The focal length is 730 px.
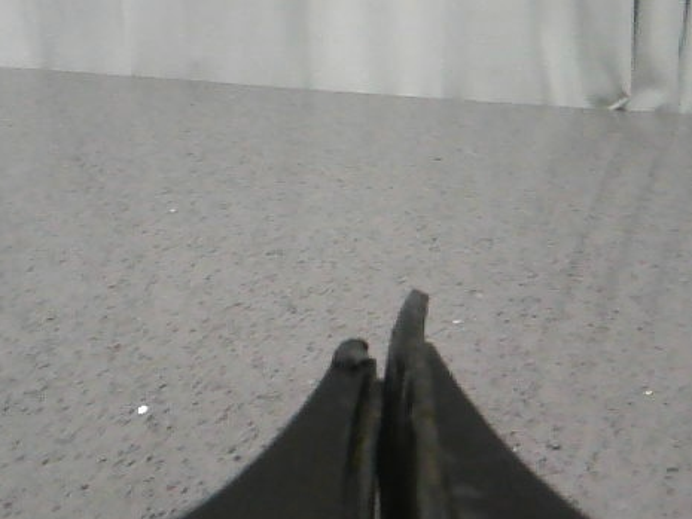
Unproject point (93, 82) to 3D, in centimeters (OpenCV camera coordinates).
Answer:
(-25.0, -17.6, 73.8)

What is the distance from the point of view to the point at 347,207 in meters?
0.507

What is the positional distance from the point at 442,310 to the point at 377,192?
16.3 cm

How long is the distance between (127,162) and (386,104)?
0.920ft

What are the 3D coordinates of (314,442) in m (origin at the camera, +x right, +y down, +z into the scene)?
(-0.004, 0.021, 0.087)

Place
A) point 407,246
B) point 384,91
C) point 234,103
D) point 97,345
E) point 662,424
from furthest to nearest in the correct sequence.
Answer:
point 384,91
point 234,103
point 407,246
point 97,345
point 662,424

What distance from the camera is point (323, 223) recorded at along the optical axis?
19.03 inches

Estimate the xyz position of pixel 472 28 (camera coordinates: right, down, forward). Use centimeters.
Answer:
(12.9, -23.6, 73.2)

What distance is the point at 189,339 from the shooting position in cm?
36.0

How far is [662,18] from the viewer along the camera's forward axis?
0.717 m

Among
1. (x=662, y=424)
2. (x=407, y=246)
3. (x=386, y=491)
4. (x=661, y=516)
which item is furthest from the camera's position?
(x=407, y=246)

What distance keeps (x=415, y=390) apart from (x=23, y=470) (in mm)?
231

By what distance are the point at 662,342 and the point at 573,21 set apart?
0.458m

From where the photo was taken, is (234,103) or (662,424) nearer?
(662,424)

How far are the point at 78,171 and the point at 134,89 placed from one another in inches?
8.25

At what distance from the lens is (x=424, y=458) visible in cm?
8.3

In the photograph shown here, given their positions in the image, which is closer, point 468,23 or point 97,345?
point 97,345

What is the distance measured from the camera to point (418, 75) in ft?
2.489

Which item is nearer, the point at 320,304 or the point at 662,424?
the point at 662,424

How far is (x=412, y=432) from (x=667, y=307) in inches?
14.18

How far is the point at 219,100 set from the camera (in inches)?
28.07

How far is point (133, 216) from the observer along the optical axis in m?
0.478

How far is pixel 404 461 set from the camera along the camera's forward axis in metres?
0.093
